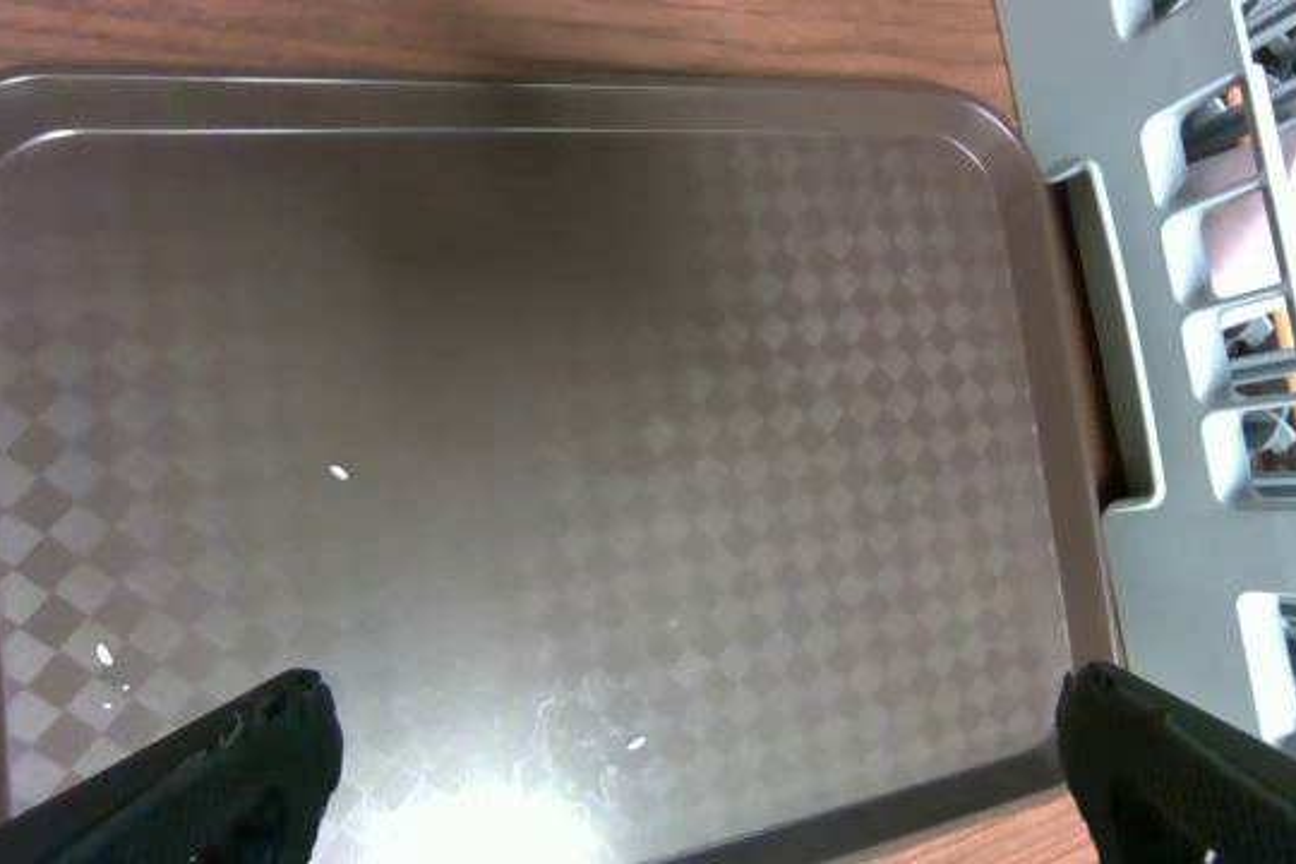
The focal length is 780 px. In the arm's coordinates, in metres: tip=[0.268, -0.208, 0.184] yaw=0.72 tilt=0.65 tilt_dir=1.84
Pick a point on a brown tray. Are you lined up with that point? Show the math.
Brown tray: at (512, 399)
Going straight down, the gripper lands at: (516, 588)
Offset right in the image ≈ -0.004 m
Offset up in the image ≈ 0.067 m
Image right, in the arm's axes = (cos(yaw), sin(yaw)) = (cos(0.72), sin(0.72)) = (0.752, 0.659)
Image up, in the arm's axes = (-sin(yaw), cos(yaw)) = (-0.659, 0.752)
Move = offset right * image right + offset up * image up = -0.004 * (0.752, 0.659) + 0.067 * (-0.659, 0.752) = (-0.047, 0.048) m
Target = tip + move = (0.268, -0.208) + (-0.047, 0.048) = (0.221, -0.160) m
Length of the move = sqrt((-0.047)^2 + 0.048^2) = 0.067 m
Lined up (within 0.02 m)? 0.067 >= 0.02, so no
